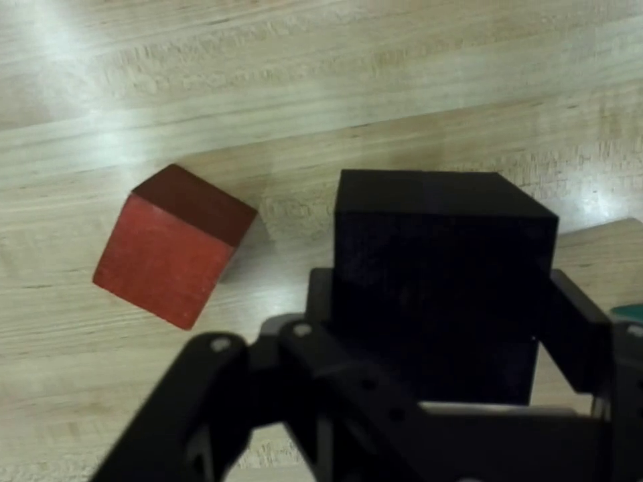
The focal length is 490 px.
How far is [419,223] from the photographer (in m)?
0.141

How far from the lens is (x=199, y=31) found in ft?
0.754

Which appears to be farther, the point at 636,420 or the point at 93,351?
the point at 93,351

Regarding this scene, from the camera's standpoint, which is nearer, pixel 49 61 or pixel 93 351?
pixel 49 61

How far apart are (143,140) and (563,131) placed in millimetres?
206

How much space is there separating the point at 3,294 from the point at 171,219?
0.154 metres

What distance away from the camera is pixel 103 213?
270 mm

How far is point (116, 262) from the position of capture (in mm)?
220

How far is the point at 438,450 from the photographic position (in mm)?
73

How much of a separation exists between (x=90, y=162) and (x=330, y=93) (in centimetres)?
12.9

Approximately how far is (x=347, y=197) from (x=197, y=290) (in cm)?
9.6

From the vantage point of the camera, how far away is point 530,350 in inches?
5.82

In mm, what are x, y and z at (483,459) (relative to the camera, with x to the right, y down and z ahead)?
(26, 35, 77)

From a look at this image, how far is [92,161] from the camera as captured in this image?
25.9 cm

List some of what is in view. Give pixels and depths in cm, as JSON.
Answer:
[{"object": "black block", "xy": [447, 254], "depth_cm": 14.3}]

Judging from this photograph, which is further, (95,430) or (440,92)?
(95,430)

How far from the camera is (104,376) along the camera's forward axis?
31.2 centimetres

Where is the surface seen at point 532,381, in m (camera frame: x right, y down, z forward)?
(0.066, 0.044, 0.150)
